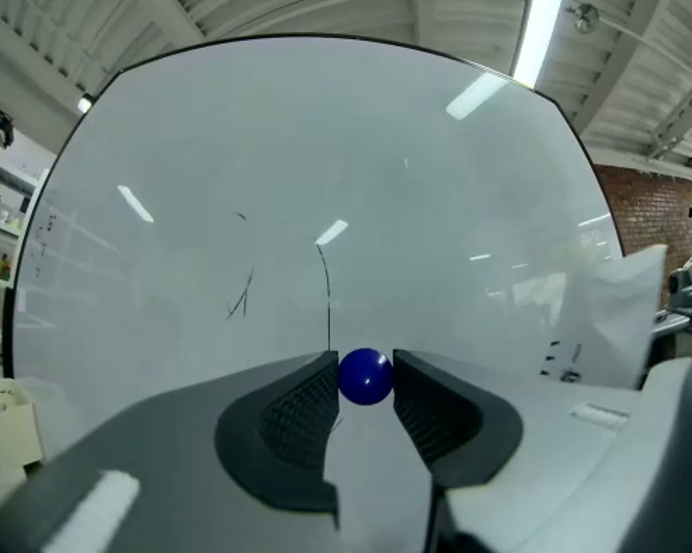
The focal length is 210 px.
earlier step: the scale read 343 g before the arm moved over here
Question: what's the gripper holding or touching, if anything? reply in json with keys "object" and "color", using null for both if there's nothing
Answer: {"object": "ball", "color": "dark blue"}

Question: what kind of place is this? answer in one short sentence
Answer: it's an indoor workspace with a beamed ceiling and a brick wall off to the right.

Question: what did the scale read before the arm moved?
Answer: 343 g

Question: In three-dimensional space, how far apart are the whiteboard at <334, 169> and the spot at pixel <411, 221>? Use meters. No need to be exact. Return JSON.
Answer: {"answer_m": 0.10}

Question: Are the camera and the whiteboard at <334, 169> more than 0.4 m apart? Return JSON.
Answer: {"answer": false}

Question: What is the depth value of the spot at pixel <541, 160>? Use meters. No need to be exact. Return JSON.
Answer: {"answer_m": 0.25}

Question: Find the distance between the spot at <365, 375> and the camera. Use meters. No need to be exact. Return JSON.
Answer: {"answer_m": 0.10}

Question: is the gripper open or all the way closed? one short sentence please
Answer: the jaws are partly open, with a gap between them.

